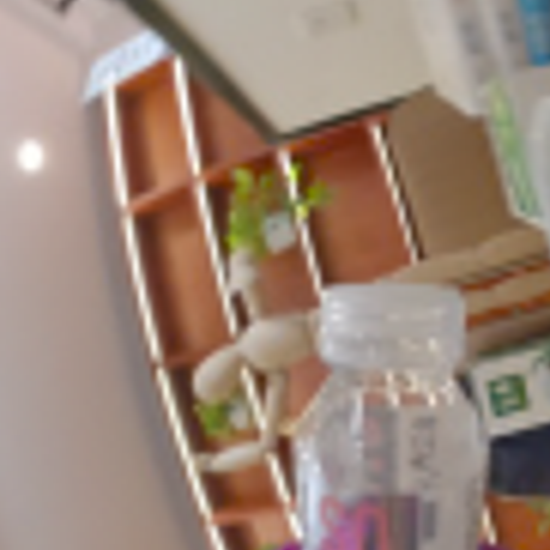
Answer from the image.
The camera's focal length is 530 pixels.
Of the surface at x=81, y=250 and the surface at x=414, y=105, which sits deeper in the scene? The surface at x=81, y=250.
closer to camera: the surface at x=51, y=516 or the surface at x=129, y=438? The surface at x=51, y=516.
At what distance from the camera does the surface at x=244, y=190 appear (metres)? Around 2.35 m.
What depth does the camera see the surface at x=33, y=468 at (metres)? Around 1.77 m.
What distance separates the surface at x=51, y=516 from the surface at x=414, y=105 (metres)? Around 1.85 m.
From the camera, how far is the surface at x=214, y=250 (metres)? Around 2.51 m.
I want to know how far the surface at x=81, y=250 is from the surface at x=129, y=438. (in metres) Around 0.93 m.
Compute the norm of the vector from the surface at x=33, y=468 to the surface at x=244, y=190. (in metres) Around 1.47 m.
